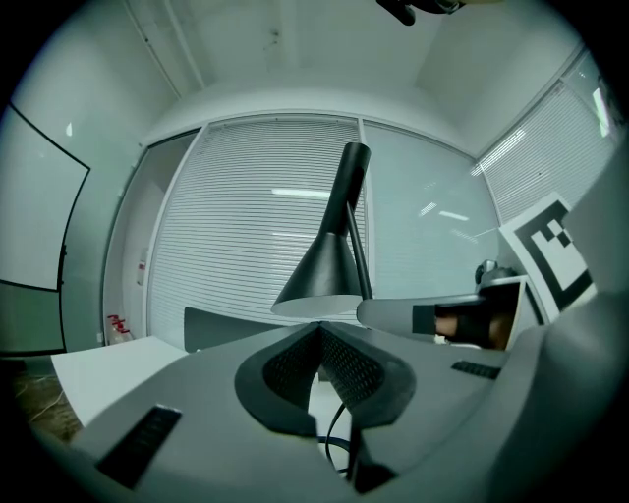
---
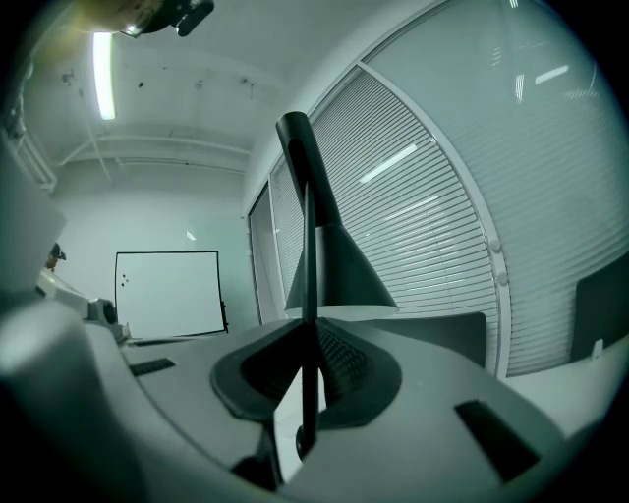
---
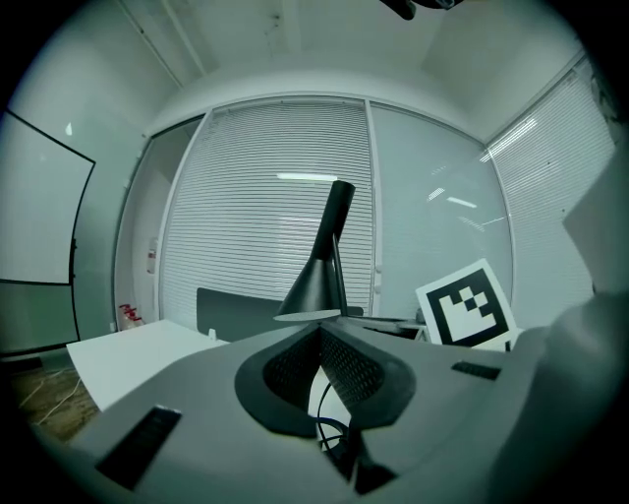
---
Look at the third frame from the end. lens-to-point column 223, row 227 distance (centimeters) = 67
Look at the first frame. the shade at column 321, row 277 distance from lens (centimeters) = 18
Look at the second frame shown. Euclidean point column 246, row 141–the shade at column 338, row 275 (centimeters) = 285
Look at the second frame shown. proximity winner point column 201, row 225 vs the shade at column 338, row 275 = shade at column 338, row 275
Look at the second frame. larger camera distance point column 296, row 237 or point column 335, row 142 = point column 296, row 237
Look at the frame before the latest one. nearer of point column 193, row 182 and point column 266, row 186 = point column 266, row 186
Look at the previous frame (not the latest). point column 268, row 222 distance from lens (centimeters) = 187
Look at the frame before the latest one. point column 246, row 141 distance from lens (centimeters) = 202
